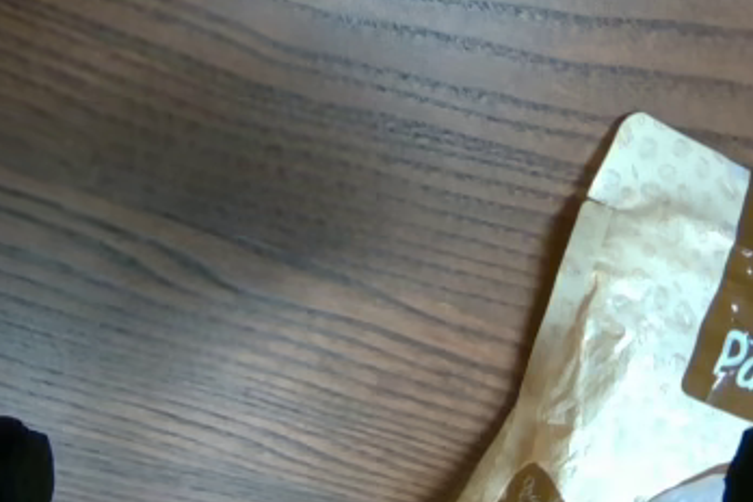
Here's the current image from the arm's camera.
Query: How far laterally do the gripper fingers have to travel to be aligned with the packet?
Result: Right by 10.0 centimeters.
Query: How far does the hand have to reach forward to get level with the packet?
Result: 9.1 centimeters.
